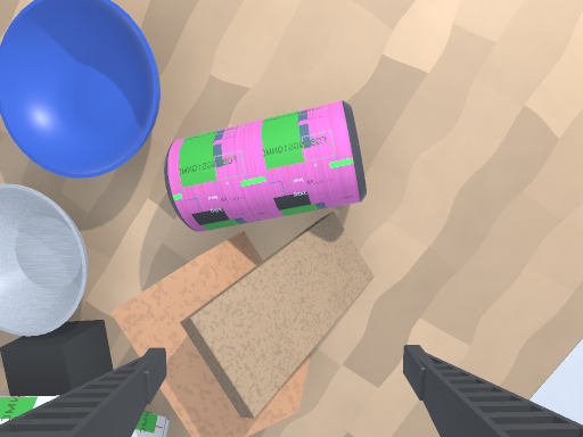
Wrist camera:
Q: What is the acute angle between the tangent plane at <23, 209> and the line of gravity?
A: Roughly 45 deg
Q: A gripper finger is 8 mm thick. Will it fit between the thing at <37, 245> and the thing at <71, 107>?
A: Yes
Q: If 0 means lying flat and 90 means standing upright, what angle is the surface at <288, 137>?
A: Roughly 27 deg
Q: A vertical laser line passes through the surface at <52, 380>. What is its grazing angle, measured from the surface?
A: Roughly 90 deg
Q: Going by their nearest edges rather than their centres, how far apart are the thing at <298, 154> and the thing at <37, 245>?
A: Roughly 89 mm
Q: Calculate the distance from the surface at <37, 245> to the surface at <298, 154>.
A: Roughly 253 mm
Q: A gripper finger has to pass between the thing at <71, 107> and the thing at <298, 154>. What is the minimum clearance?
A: Roughly 22 mm
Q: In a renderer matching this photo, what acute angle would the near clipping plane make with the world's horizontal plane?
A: Roughly 12 deg
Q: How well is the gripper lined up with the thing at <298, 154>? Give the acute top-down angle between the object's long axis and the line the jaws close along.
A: Roughly 11 deg
